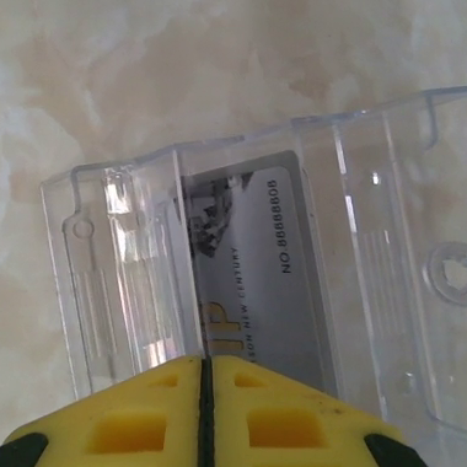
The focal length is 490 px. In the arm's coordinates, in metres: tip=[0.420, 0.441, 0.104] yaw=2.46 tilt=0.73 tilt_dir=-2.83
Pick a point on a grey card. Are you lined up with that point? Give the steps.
Grey card: pixel (255, 256)
Going straight down, the gripper lands at: (97, 331)
Offset right in the picture ~ 0.027 m
Offset up in the picture ~ 0.026 m
Picture right, in the arm's axes = (cos(yaw), sin(yaw)) = (cos(2.46), sin(2.46)) = (-0.777, 0.630)
Picture up, in the arm's axes = (-sin(yaw), cos(yaw)) = (-0.630, -0.777)
Move = offset right * picture right + offset up * picture up = 0.027 * (-0.777, 0.630) + 0.026 * (-0.630, -0.777) = (-0.037, -0.003) m
Goal = tip + move = (0.420, 0.441) + (-0.037, -0.003) = (0.383, 0.438) m
Distance to move = sqrt((-0.037)**2 + (-0.003)**2) = 0.037 m
Lined up (within 0.02 m)? 0.037 >= 0.02, so no
